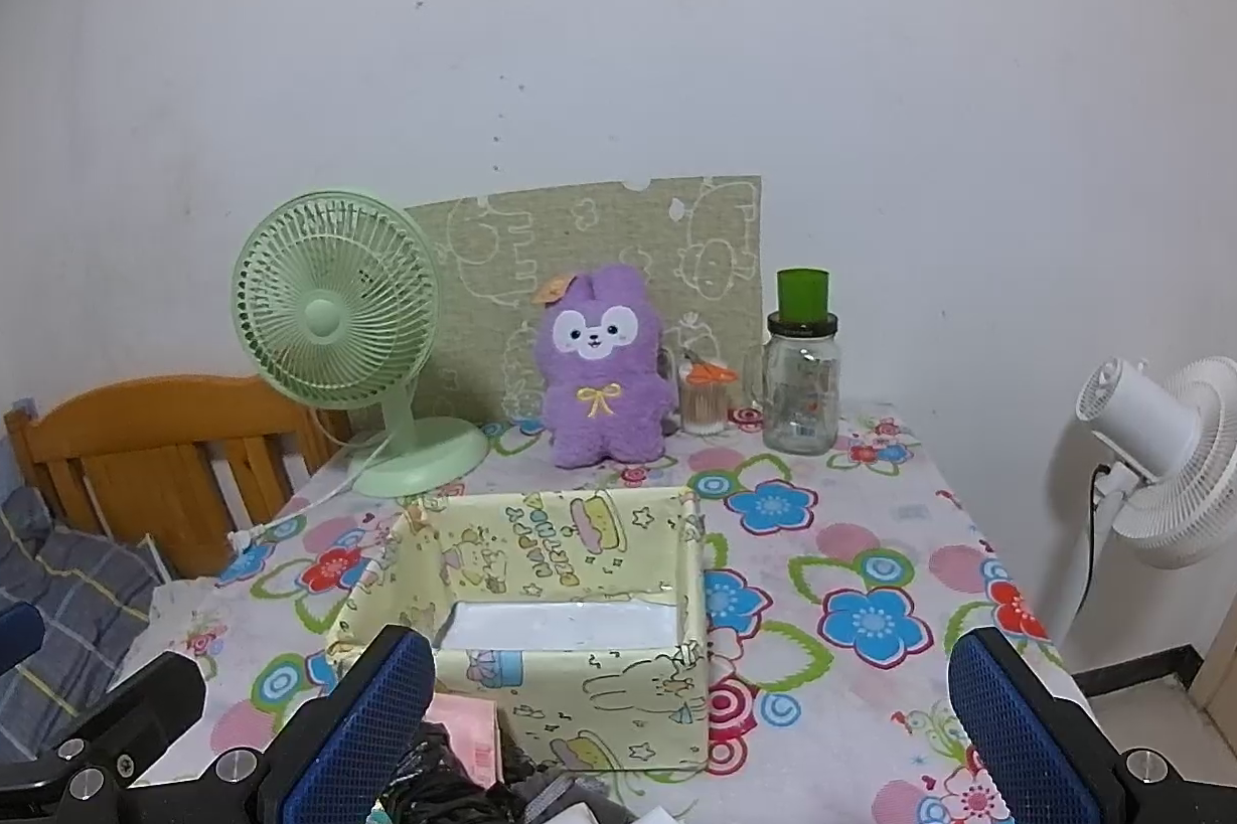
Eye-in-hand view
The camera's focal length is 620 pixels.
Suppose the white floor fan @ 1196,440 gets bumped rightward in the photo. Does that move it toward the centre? No.
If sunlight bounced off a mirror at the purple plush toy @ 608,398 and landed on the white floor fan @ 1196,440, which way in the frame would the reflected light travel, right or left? Right.
